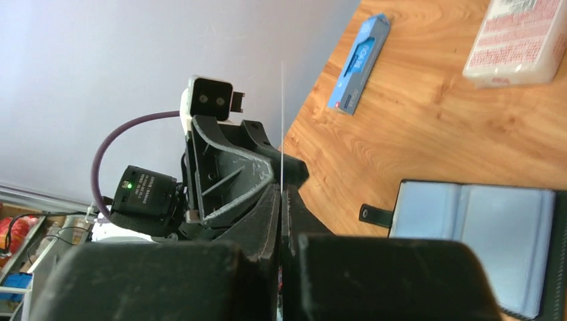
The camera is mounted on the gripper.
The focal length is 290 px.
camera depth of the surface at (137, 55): 22.6 in
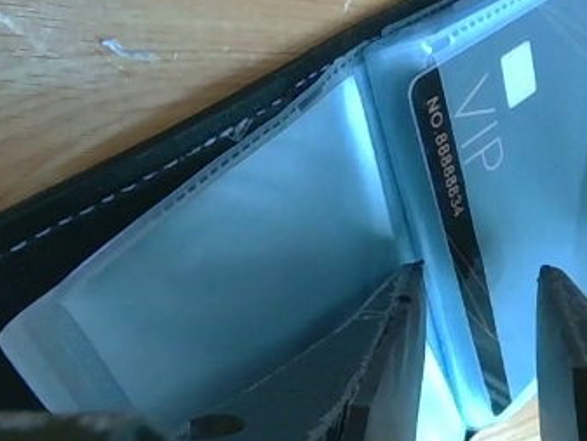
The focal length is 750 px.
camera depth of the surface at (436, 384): 6.2 in
